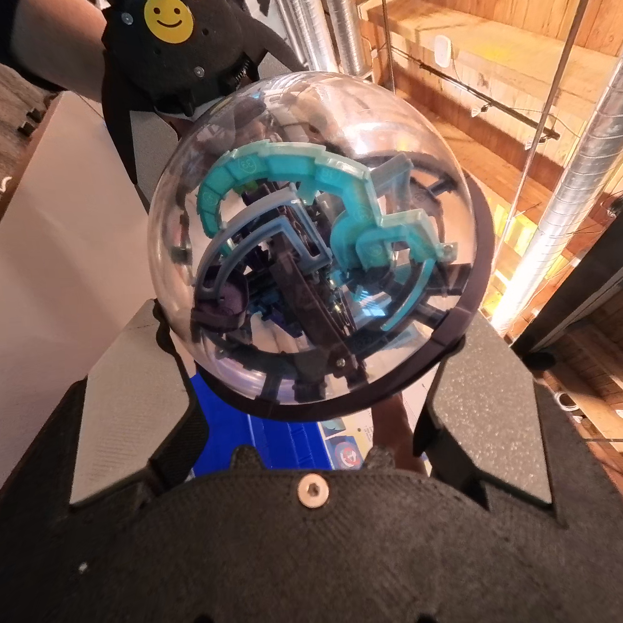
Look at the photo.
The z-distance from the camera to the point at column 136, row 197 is 500 mm.
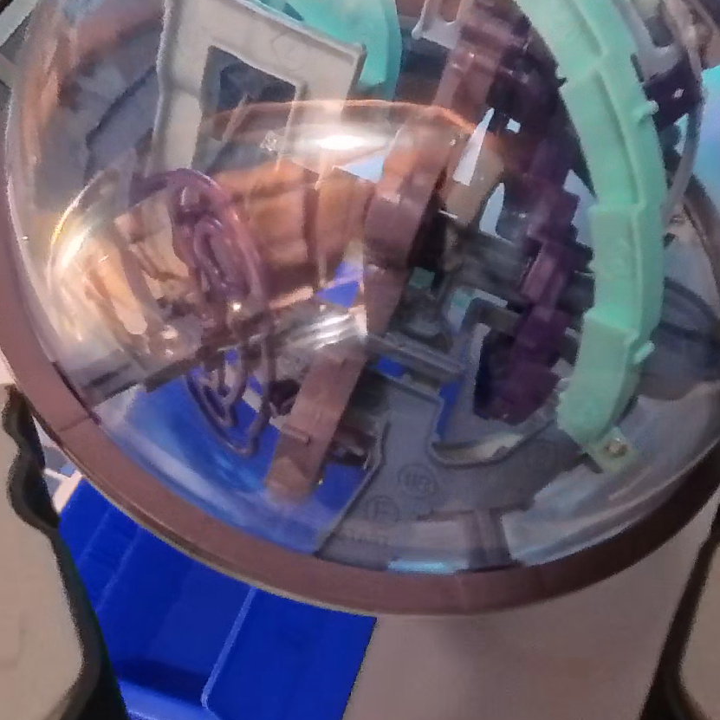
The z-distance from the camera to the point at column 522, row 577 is 104 mm.
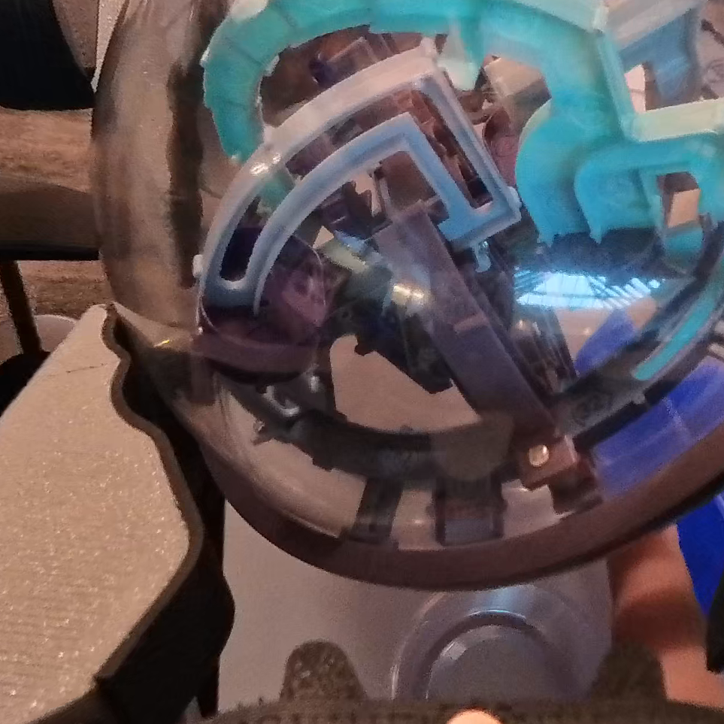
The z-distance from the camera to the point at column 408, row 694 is 281 mm.
